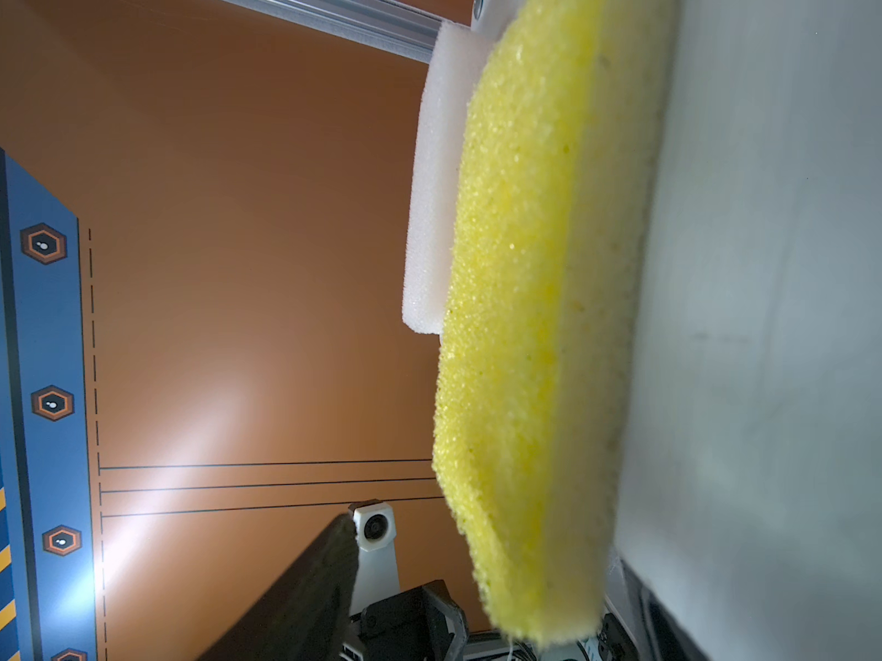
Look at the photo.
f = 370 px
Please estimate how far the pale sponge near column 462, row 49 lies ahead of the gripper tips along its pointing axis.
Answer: about 4.1 in
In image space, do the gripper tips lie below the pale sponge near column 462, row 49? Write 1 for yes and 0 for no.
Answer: 1
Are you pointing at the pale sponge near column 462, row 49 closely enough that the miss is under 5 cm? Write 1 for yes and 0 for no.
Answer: 0
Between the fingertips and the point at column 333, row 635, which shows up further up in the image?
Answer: the fingertips
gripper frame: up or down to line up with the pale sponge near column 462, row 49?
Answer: up
